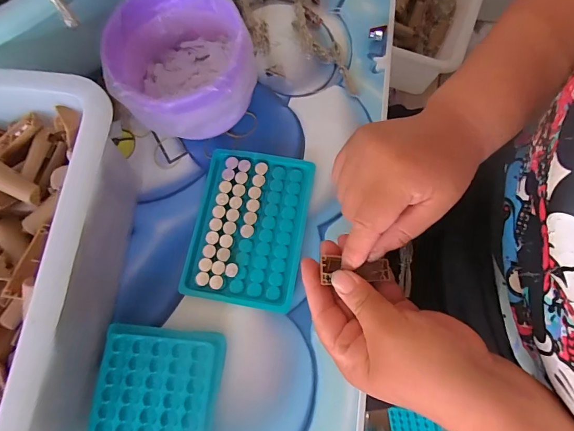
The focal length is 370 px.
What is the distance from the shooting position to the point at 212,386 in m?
0.282

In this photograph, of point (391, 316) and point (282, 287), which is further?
point (282, 287)

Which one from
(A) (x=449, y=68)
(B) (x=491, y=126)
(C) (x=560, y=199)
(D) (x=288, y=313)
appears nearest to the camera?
(C) (x=560, y=199)

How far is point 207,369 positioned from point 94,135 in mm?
188

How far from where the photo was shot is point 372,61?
0.360 metres

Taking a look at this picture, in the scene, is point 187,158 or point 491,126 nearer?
point 491,126

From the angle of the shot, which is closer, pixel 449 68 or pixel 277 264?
pixel 277 264

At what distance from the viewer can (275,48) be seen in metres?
0.361

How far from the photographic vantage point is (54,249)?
0.246 m

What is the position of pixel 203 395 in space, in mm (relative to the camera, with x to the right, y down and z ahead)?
(-62, 133, 281)

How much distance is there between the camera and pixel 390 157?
228 mm

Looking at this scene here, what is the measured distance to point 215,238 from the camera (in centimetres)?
32.0

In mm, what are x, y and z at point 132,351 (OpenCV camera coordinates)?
(-119, 105, 293)

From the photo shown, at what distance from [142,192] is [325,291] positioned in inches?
7.77

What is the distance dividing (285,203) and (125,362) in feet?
0.585

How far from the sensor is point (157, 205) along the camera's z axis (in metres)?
0.347

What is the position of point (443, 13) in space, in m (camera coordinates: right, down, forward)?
(0.269, -0.346, 0.616)

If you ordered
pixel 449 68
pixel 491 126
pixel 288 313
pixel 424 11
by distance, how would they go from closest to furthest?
pixel 491 126
pixel 288 313
pixel 449 68
pixel 424 11

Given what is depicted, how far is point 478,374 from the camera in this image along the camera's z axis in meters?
0.211

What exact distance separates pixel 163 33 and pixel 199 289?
230mm

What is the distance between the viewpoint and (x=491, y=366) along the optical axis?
0.221 metres

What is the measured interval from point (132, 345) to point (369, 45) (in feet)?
1.130

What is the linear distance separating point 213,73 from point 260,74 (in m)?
0.055
